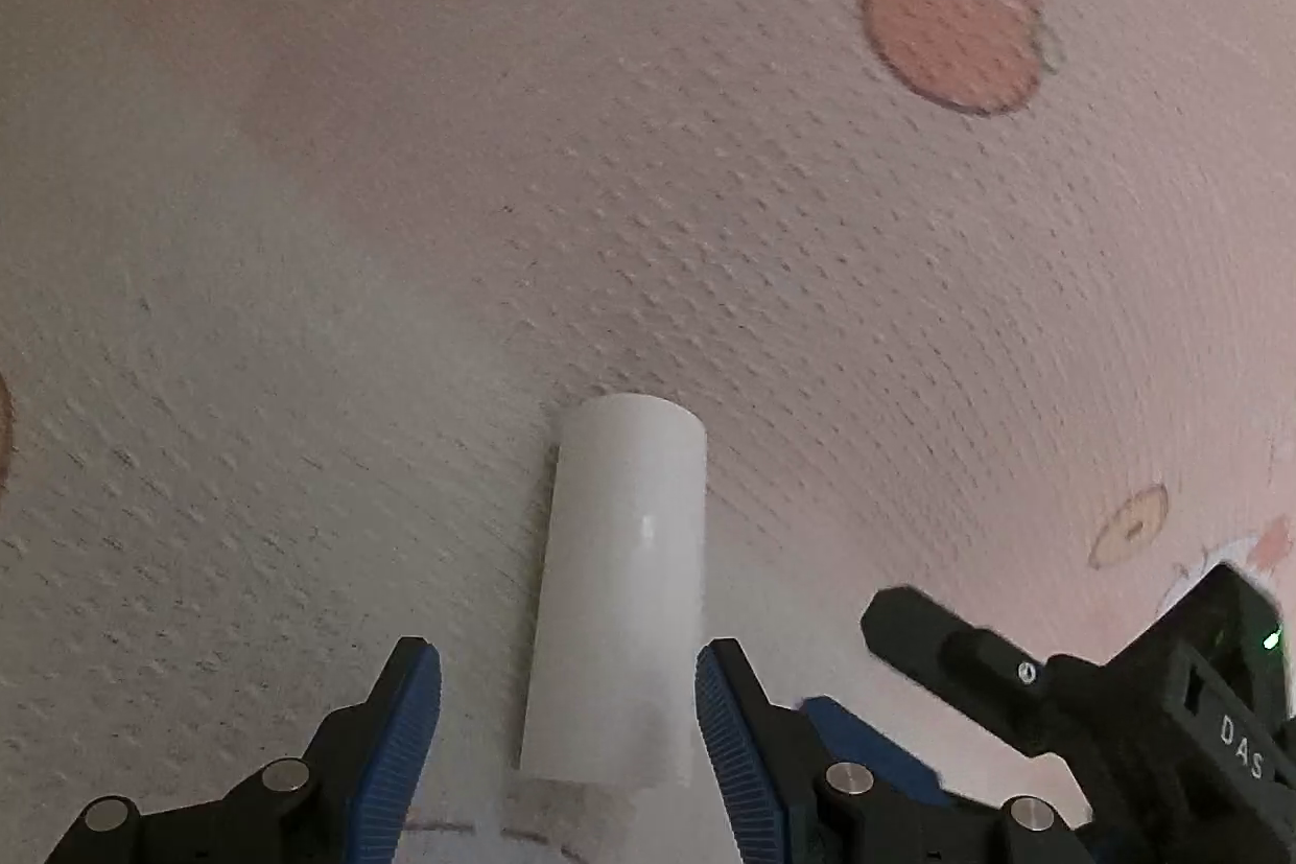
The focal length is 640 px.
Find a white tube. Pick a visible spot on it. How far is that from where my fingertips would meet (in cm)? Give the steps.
Where the fingertips would meet: at (577, 657), depth ~ 13.1 cm
White tube: at (610, 701), depth ~ 13.7 cm
Ahead = object depth - fingertip depth = 13.7 - 13.1 = 0.6 cm
Right of the fingertips ~ 0.7 cm
Down from the fingertips ~ 1.2 cm
Straight-line distance = sqrt(ahead**2 + right**2 + down**2) = sqrt(0.6**2 + 0.7**2 + 1.2**2) = 1.5 cm
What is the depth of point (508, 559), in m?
0.175
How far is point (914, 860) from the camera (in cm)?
6.0
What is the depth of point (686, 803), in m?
0.189
